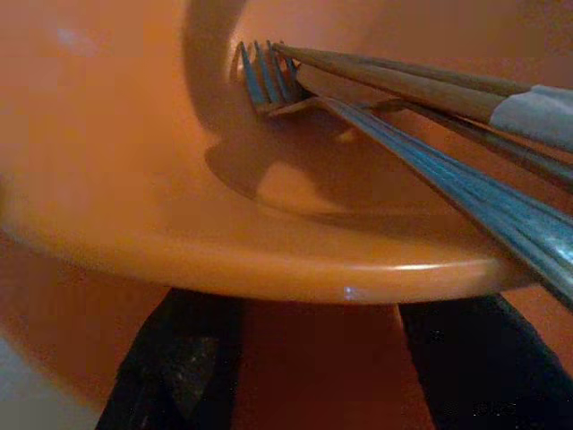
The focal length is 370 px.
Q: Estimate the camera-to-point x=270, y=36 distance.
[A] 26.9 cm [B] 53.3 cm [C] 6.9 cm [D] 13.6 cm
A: [D]
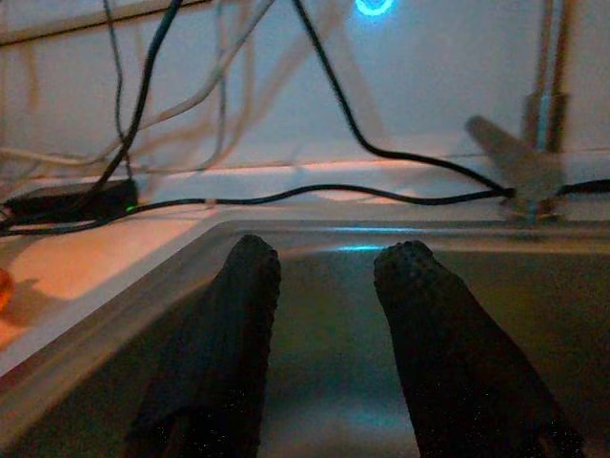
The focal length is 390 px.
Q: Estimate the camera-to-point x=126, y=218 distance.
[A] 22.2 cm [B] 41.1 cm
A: [B]
